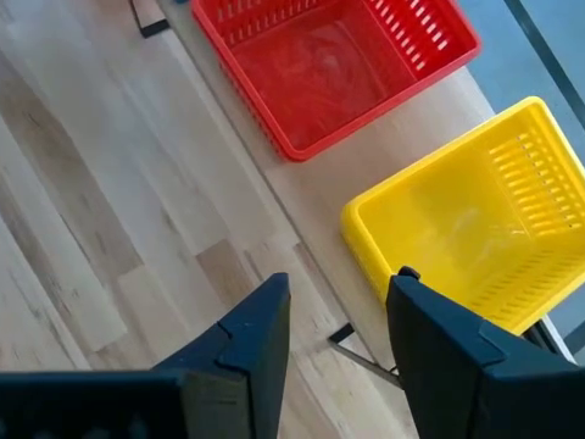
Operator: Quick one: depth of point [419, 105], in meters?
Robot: 0.311 m
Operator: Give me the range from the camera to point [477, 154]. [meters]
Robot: 0.293 m
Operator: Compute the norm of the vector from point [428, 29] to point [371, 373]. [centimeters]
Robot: 33.7 cm
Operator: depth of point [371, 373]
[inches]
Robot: 16.7 in
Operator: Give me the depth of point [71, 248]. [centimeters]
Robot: 38.3 cm
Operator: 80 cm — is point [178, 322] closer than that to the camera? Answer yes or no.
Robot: yes
